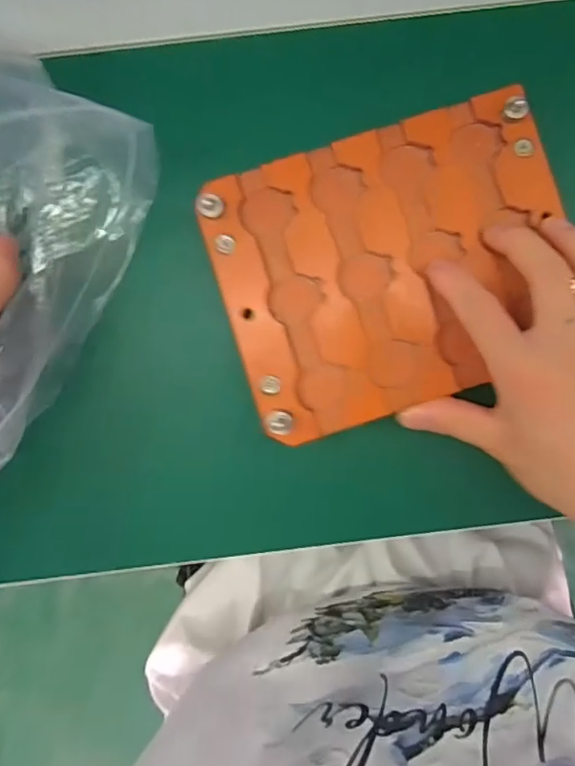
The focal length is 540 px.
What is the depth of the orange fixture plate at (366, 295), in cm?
29.5
